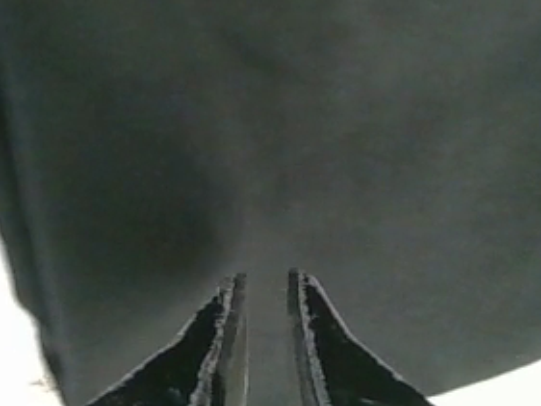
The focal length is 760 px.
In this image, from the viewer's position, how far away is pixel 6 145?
13.7 cm

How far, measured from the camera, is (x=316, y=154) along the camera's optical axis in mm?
166

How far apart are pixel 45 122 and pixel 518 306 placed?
153mm

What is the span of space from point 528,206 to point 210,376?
0.128 metres

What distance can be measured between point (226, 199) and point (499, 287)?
3.81 inches

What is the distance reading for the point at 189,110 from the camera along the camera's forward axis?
14.5 cm

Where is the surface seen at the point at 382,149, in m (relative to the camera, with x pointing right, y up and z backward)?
(0.025, 0.012, -0.171)

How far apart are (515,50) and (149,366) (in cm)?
11.4

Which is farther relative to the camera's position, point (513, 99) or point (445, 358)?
point (445, 358)

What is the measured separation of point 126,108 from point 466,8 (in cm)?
7.3

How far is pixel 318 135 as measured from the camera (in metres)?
0.162

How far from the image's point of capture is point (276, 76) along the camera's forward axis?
5.86 inches

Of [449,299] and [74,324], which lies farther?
[449,299]

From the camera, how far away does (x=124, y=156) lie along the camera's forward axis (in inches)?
5.69

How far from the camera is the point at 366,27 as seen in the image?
14.9cm

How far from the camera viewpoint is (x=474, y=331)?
0.225 m

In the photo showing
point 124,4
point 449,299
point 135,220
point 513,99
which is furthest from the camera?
point 449,299

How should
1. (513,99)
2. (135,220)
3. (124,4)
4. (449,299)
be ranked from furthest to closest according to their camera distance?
(449,299) > (513,99) > (135,220) > (124,4)

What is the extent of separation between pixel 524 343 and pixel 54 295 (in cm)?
15.0

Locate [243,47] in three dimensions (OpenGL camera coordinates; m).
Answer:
(-0.005, 0.029, -0.142)

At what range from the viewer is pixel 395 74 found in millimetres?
159

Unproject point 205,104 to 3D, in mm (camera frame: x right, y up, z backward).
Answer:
(-13, 19, -146)

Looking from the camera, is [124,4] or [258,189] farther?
[258,189]
